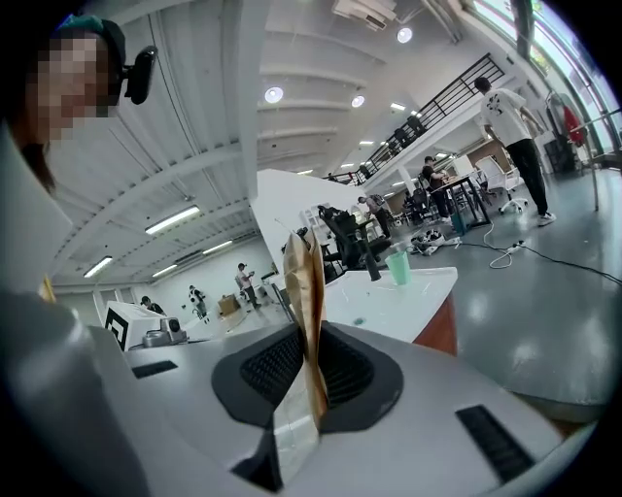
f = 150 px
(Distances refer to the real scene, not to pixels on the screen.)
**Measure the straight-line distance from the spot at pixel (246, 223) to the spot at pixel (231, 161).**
3.16 metres.

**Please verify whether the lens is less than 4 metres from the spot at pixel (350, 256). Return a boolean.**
True

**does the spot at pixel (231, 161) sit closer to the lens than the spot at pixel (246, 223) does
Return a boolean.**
True

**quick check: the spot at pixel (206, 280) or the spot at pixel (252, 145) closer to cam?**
The spot at pixel (252, 145).

